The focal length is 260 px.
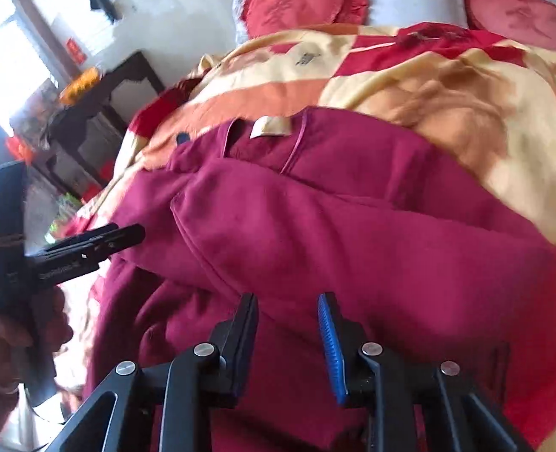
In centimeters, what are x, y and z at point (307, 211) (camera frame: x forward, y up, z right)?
(19.1, 1.1, 2.2)

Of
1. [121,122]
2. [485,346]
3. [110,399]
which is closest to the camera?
[110,399]

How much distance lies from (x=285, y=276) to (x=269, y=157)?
12.6 cm

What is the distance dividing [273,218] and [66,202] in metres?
2.203

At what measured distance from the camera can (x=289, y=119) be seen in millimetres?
247

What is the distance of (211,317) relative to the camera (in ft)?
0.659

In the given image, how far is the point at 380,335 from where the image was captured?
12.1 cm

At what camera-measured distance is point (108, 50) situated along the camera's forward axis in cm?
134.1

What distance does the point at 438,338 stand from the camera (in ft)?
0.338

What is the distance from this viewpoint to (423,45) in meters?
0.253

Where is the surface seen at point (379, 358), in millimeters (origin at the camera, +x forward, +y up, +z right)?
(67, -40, 30)

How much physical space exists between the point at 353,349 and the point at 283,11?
0.824 metres

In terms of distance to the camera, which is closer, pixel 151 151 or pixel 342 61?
pixel 342 61

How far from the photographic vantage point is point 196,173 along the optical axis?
0.938 feet

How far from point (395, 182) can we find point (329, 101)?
0.391 feet

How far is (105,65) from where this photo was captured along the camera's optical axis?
1467 mm

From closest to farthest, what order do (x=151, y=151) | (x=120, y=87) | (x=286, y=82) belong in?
(x=286, y=82) < (x=151, y=151) < (x=120, y=87)

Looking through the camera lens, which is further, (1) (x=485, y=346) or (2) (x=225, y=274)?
(2) (x=225, y=274)

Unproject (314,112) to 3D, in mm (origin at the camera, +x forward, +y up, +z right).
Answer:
(225, 105, 33)

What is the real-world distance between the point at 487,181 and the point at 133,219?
35.0 centimetres

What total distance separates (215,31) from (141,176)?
4.279 feet

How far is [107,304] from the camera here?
22.8cm

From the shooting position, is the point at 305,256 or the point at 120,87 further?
the point at 120,87
